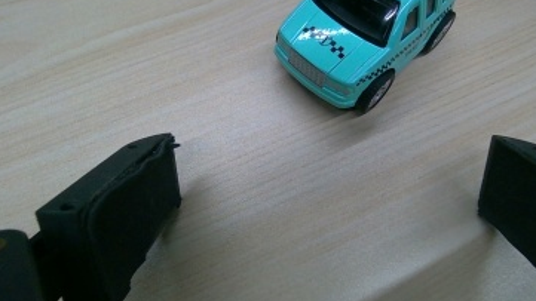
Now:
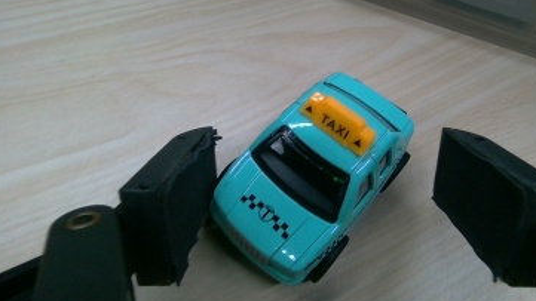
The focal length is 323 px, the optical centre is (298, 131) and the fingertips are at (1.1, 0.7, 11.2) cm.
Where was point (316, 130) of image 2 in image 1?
out of view
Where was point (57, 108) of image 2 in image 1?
out of view
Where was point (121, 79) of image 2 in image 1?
out of view
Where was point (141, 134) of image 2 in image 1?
[223, 0]
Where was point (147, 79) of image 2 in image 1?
out of view
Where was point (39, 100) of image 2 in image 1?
out of view
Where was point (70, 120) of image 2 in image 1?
out of view
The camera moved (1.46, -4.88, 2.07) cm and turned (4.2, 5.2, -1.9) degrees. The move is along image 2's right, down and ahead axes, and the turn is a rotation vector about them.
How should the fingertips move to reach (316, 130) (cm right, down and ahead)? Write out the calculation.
In image 1: out of view, so can't triangulate
Depth by eye ≈ 9.5 cm
Right of the camera = (x - centre x) · depth / focal length = (316 - 298) · 9.5 / 323 = 0.5 cm
Down from the camera = (y - centre y) · depth / focal length = (130 - 131) · 9.5 / 323 = 0.0 cm
Offset = (right, down, depth) - fingertips = (0.5, 0.0, 9.5) - (1.1, 0.7, 11.2) = (-0.6, -0.7, -1.7) cm
Would the fingertips close on that exact spot? maybe
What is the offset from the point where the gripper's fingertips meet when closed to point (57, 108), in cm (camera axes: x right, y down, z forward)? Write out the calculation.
In image 1: out of view, so can't triangulate
Depth by eye ≈ 12.0 cm
Right of the camera ≈ -9.1 cm
Down from the camera ≈ -0.8 cm
Offset = (right, down, depth) - fingertips = (-9.1, -0.8, 12.0) - (1.1, 0.7, 11.2) = (-10.2, -1.5, 0.8) cm
Would the fingertips close on that exact spot? no
